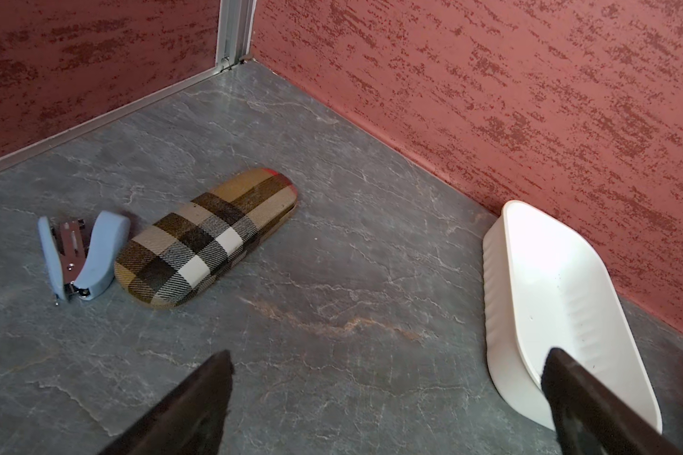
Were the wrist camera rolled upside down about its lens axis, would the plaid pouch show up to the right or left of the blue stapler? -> left
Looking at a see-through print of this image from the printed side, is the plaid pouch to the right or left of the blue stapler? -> right
